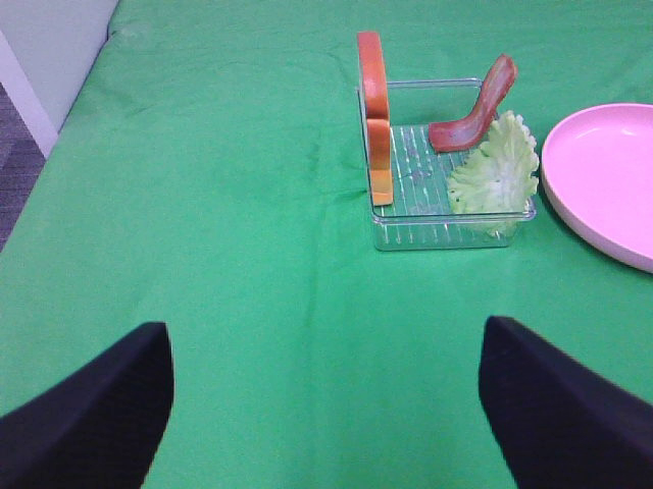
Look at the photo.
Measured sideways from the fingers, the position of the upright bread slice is 4.6 cm right.
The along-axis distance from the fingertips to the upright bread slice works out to 30.2 cm.
